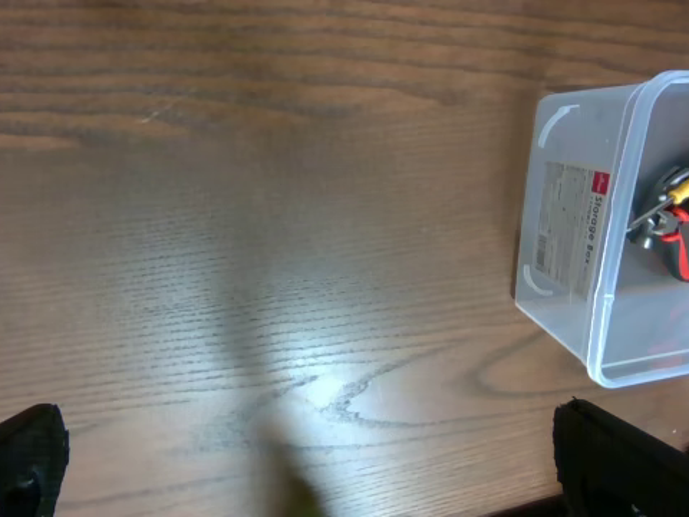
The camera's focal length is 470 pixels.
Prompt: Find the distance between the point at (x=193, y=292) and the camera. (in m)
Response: Its depth is about 0.302 meters.

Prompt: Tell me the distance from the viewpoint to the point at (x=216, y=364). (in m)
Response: Its depth is about 0.322 meters.

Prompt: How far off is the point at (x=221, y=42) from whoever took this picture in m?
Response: Depth: 0.262 meters.

